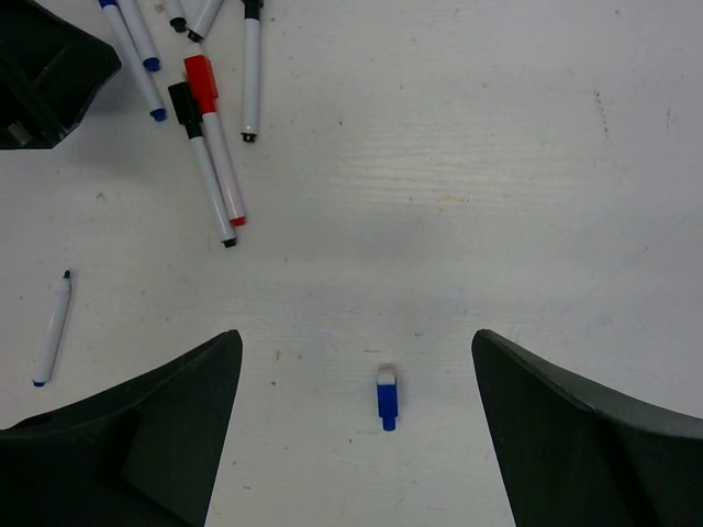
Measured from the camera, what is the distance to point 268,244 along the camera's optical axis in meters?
0.282

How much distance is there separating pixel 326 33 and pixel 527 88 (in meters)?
0.125

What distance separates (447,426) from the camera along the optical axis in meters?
0.290

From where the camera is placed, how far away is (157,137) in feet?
0.909

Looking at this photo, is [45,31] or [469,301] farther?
[469,301]

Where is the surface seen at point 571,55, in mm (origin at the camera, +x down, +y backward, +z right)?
(-126, -251, 124)

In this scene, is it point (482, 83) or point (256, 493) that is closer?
point (482, 83)

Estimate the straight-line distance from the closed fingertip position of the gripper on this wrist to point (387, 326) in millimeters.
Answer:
136

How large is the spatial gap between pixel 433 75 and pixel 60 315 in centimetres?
29.7

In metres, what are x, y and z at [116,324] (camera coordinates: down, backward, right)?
(0.038, -0.298, -0.169)

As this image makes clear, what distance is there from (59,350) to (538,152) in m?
0.350

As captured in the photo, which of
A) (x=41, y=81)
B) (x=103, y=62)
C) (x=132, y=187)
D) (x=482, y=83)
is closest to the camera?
(x=41, y=81)

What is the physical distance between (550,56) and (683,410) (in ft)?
0.780

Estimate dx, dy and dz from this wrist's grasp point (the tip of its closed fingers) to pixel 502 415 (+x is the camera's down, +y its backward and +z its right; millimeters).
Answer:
(23, 29, 41)

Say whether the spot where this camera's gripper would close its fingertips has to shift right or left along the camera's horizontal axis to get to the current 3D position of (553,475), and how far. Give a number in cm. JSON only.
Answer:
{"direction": "right", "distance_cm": 4.2}

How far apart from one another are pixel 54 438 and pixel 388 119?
0.796ft

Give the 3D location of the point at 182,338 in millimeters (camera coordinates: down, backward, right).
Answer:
(47, -296, -122)

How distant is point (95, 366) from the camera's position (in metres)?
0.304

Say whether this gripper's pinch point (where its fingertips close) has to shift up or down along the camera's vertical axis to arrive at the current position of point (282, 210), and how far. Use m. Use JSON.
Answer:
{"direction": "up", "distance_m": 0.056}

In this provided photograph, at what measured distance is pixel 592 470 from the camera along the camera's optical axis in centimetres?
7.4

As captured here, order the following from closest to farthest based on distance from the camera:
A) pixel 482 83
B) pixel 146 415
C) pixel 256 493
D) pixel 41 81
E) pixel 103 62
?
pixel 146 415 → pixel 41 81 → pixel 103 62 → pixel 482 83 → pixel 256 493

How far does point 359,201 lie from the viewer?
273 mm

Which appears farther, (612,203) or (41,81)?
(612,203)

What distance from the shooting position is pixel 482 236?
0.270 metres

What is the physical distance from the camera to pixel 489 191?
266 millimetres

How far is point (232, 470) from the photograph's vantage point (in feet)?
1.008

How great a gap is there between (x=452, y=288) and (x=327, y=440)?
136mm
